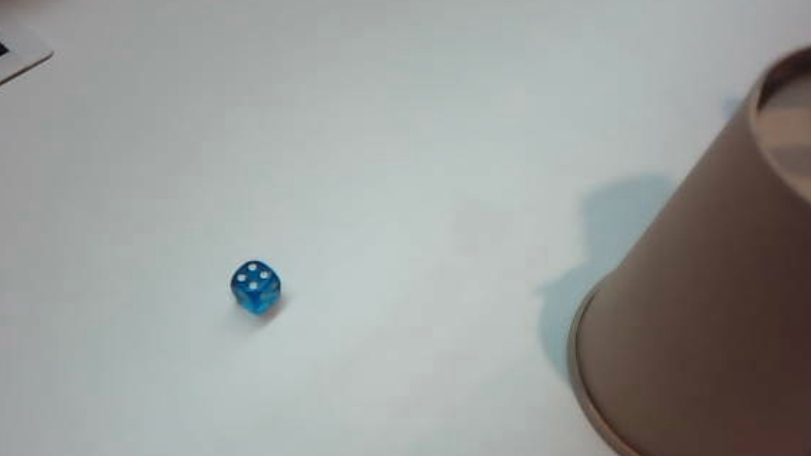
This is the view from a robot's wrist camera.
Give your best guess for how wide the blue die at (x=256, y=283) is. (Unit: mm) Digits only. 15
